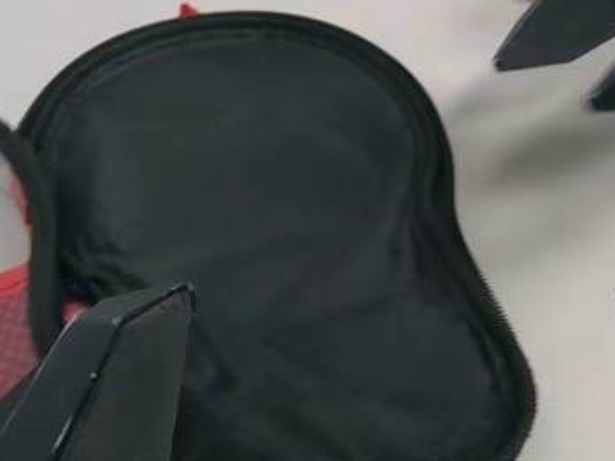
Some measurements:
- Please compare the point at (270, 95) and the point at (260, 283) and say which is nearer to the camera.
- The point at (260, 283).
- Say the depth of the point at (388, 332). (Unit: cm) Roughly is fine. Write numbers in words.
- Twenty-two centimetres.
- Range to the point at (169, 276) in cm? Roughly is fine. Write numbers in words.
- Twenty-four centimetres.
- How much distance separates the camera from the point at (579, 265) in cm? Roughly is fine. Write numbers in words.
- Twenty-four centimetres.
